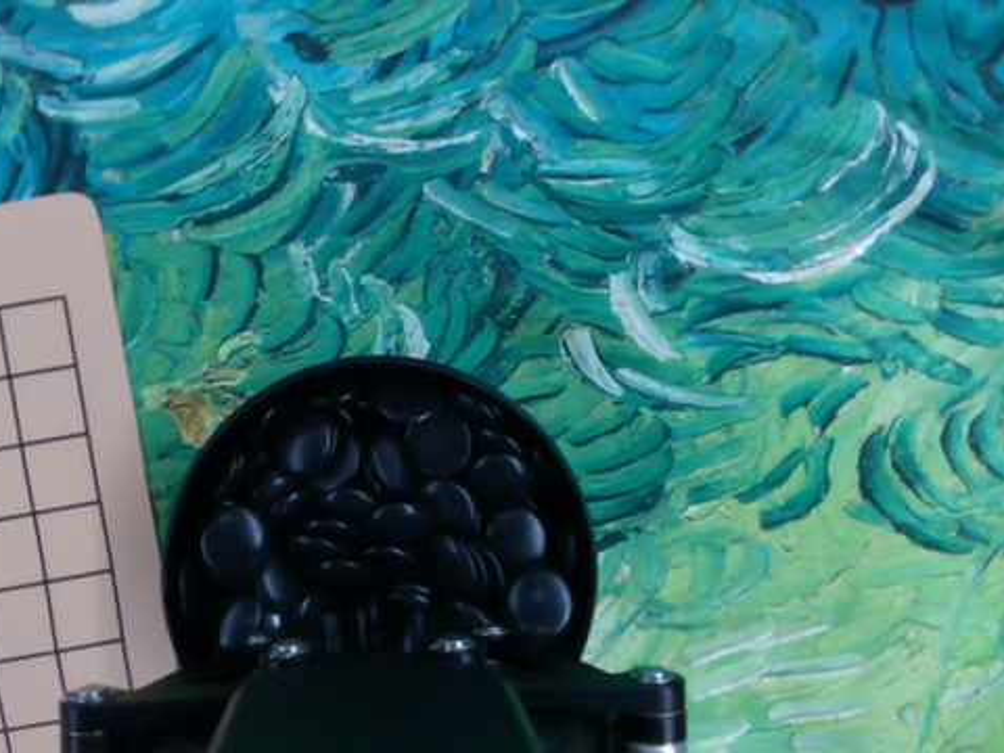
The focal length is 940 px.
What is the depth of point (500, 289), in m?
0.326
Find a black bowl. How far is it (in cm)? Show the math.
Location: (381, 505)
Endpoints: (174, 516), (582, 505)
Apparent size = √((582 − 174)² + (516 − 505)²) = 408 px
True size ≈ 12.3 cm
Depth = focal length × true size ÷ apparent size = 940 × 12.3 ÷ 408 = 28.3 cm
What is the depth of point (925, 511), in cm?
32.7
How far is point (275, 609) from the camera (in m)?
0.294
